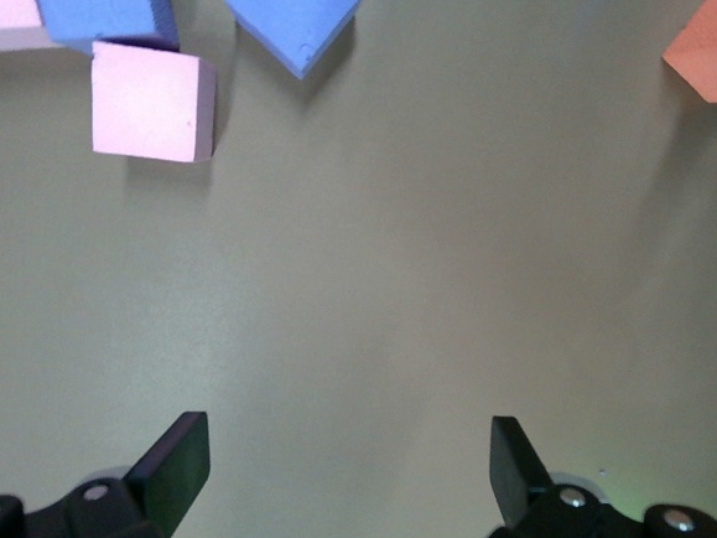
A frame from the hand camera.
Query: Measure how far the pink block at (151,93) is from the gripper's fingertips. Tell me briefly.
Result: It measures 0.240 m.
Query: Am I to the right of the pale pink cube at (11,25), meaning I should slide left? Reply YES or NO.
Result: YES
Query: tell me up or down in the wrist image to point at the pale pink cube at (11,25)
Tell me briefly.
Result: Should be up.
